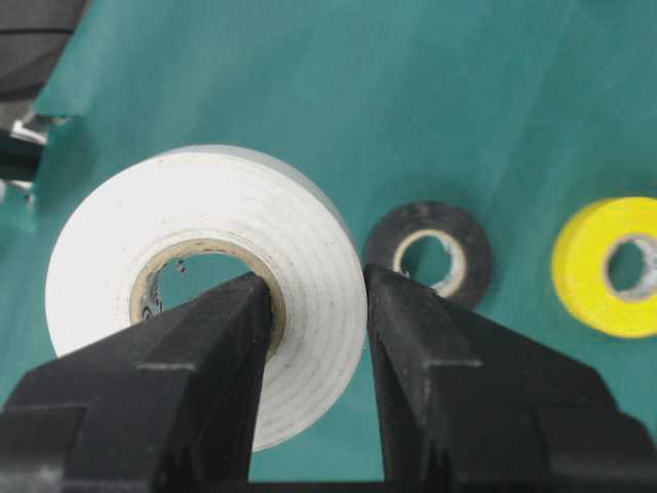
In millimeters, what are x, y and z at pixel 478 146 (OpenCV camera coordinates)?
(79, -57, 344)

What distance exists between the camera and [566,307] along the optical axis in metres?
0.357

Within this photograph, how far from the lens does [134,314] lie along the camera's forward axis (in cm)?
15.2

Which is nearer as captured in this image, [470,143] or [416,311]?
[416,311]

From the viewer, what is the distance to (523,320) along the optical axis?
35.7 centimetres

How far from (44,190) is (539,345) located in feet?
0.971

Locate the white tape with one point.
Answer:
(210, 282)

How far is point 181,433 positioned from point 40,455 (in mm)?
16

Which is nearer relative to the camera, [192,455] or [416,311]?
[192,455]

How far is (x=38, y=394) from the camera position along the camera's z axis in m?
0.081

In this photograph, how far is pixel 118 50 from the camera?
32.7 centimetres

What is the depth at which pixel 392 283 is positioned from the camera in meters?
0.130

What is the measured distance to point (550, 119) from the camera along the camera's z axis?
1.130 ft

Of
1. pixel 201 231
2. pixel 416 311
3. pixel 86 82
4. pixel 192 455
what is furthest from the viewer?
pixel 86 82

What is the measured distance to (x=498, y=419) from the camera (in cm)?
7.8

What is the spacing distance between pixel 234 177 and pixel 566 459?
0.093 metres

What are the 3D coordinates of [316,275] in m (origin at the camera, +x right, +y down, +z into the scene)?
(-0.002, 0.004, 0.151)

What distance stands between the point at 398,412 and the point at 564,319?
0.264 meters
